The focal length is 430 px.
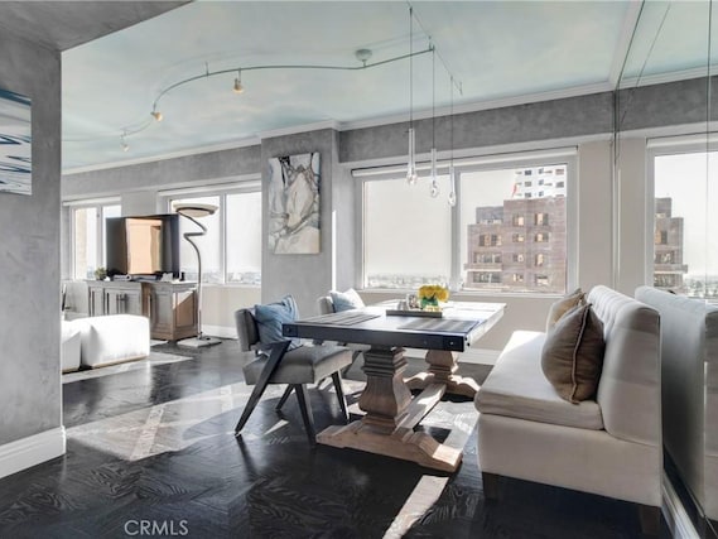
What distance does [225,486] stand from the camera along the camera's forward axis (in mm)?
2083

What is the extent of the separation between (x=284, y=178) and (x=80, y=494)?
12.6ft

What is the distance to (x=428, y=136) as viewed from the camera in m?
4.67

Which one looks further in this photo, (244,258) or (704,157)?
(244,258)

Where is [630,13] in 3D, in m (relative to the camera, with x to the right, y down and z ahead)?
(1.70, -1.61, 2.69)

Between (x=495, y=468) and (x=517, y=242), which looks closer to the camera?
(x=495, y=468)

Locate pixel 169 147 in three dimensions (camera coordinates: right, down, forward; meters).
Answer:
(-2.63, -1.70, 6.01)

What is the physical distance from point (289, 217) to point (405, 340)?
3321 millimetres

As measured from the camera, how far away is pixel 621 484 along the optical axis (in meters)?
1.73

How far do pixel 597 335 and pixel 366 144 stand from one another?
3.62m

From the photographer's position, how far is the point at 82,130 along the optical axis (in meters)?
5.22

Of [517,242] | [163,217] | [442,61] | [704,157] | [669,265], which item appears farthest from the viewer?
[163,217]

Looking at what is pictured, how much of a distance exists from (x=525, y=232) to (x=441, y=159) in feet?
3.90

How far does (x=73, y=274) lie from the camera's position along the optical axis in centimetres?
810

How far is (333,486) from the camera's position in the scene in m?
2.09

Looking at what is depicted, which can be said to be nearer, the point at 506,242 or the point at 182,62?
the point at 182,62

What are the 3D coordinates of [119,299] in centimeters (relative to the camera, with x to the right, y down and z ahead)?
(-348, 44, 628)

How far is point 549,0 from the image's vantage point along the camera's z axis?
2.62 metres

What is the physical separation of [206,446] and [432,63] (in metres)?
3.22

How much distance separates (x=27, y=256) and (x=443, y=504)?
2450 mm

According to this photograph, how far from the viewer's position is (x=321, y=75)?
3688 mm

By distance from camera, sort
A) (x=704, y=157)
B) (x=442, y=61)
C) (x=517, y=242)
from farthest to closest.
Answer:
(x=517, y=242)
(x=442, y=61)
(x=704, y=157)

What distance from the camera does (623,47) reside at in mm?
3135
